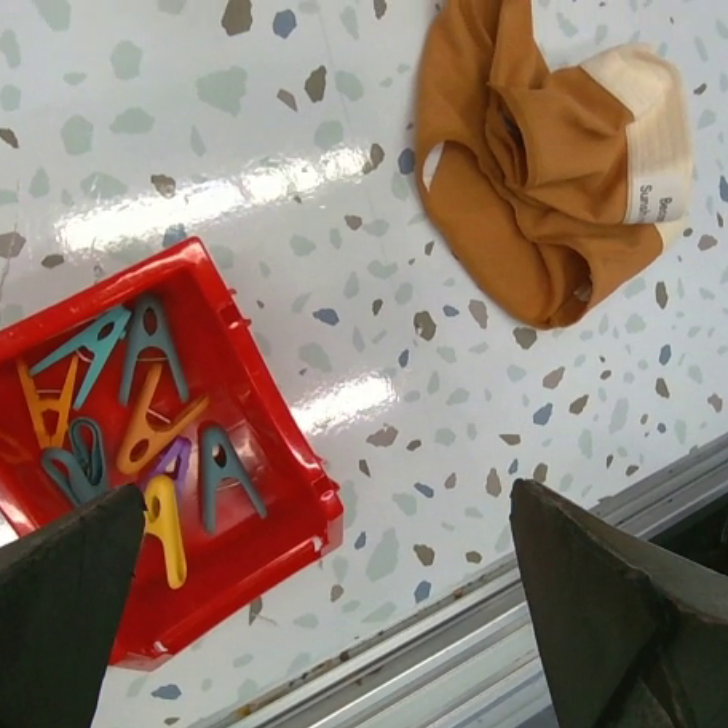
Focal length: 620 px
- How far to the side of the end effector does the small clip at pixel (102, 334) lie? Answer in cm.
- left 11.9 cm
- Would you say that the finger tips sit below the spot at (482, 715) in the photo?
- no
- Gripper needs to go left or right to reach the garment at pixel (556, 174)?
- right
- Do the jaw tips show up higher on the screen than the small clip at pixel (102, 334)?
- no
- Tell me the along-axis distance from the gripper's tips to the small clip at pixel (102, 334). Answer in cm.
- 14.4 cm
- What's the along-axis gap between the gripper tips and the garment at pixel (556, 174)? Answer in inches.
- 9.9 in
